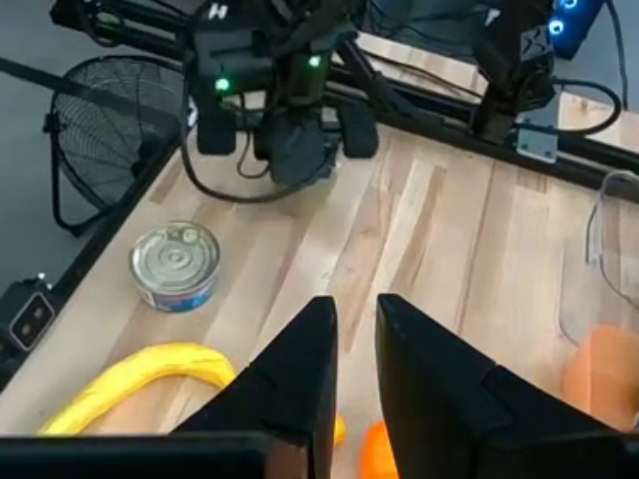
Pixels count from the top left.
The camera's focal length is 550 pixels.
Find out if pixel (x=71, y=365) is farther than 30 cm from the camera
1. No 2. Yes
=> 2.
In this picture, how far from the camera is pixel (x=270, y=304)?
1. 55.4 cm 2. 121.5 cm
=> 1.
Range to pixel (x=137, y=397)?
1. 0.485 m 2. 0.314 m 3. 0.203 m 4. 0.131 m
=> 1.
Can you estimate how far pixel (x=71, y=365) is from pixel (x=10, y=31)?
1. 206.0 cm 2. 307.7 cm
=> 1.
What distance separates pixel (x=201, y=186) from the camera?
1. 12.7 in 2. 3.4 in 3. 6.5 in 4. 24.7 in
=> 4.
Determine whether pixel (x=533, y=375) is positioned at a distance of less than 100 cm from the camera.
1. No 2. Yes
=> 2.
